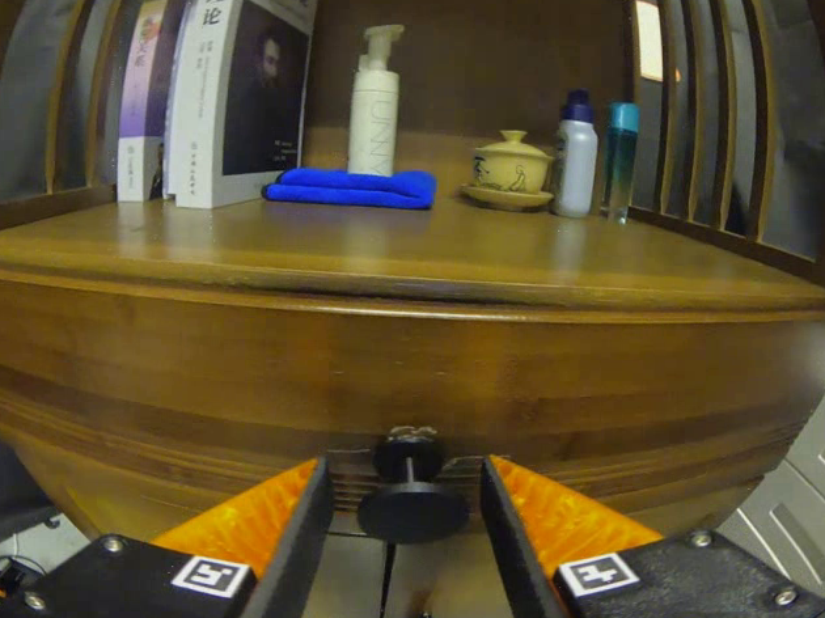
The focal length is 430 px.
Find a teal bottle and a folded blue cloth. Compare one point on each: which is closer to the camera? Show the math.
Teal bottle: at (621, 160), depth ≈ 37.8 cm
Folded blue cloth: at (351, 189), depth ≈ 33.4 cm
Comparison: 33.4 < 37.8
Closer: folded blue cloth
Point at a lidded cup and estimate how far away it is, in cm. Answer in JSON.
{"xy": [510, 168], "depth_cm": 34.9}
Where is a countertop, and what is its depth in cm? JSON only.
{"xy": [392, 259], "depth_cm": 16.8}
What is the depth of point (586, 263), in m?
0.185
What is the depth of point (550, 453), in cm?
15.6
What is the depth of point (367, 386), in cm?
14.5
